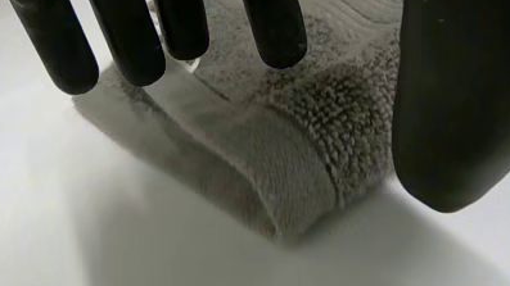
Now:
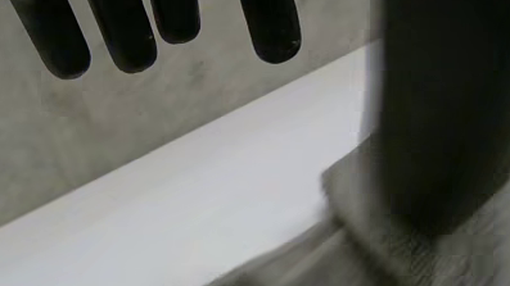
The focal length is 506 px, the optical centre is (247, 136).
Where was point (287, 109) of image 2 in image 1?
out of view
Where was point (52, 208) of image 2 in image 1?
out of view
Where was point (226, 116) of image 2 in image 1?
out of view
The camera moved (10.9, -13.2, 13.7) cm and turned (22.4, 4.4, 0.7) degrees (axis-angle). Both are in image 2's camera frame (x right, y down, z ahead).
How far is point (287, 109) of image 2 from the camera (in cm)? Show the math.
Same point in image 1: out of view, so can't triangulate
Depth by eye: about 66.0 cm
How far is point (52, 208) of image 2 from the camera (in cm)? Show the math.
Same point in image 1: out of view, so can't triangulate
Depth by eye: about 59.9 cm
